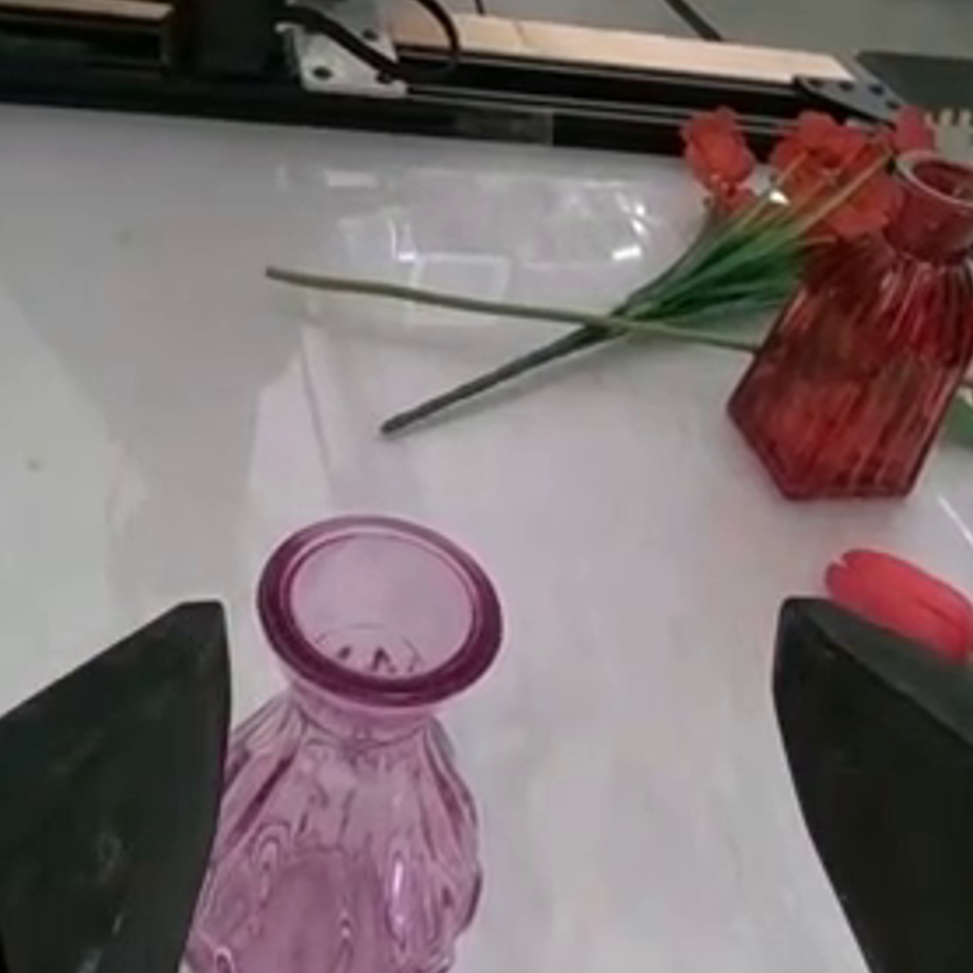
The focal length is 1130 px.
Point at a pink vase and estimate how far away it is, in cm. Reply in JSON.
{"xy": [341, 880], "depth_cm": 19.2}
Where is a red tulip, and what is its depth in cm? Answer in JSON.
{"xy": [880, 589], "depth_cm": 33.7}
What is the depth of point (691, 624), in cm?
33.8
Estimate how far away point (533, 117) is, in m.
0.565
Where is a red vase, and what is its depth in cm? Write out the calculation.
Location: (841, 400)
Edge pixels: (793, 499), (959, 167)
Apparent size = √((959 - 793)² + (499 - 167)²) = 371 px
True size ≈ 11.8 cm
Distance = focal length × true size / apparent size = 1130 × 11.8 / 371 = 35.9 cm
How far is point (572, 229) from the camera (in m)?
0.509
